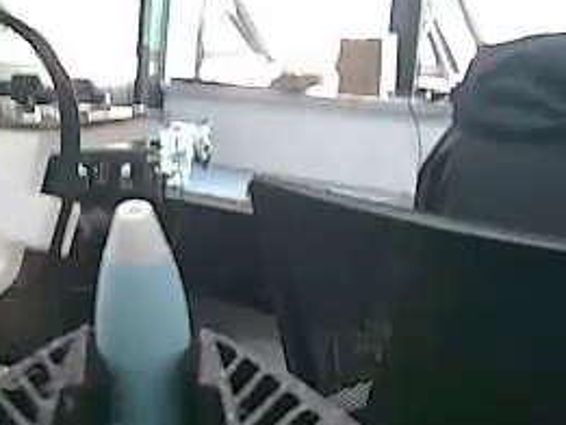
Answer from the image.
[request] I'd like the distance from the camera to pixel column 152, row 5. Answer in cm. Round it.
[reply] 252 cm.
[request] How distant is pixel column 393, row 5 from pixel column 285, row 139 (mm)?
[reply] 383 mm.
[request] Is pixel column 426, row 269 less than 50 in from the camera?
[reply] Yes.
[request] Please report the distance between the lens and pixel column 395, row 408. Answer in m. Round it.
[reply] 0.82 m.
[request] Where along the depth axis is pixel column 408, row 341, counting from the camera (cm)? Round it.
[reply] 78 cm.
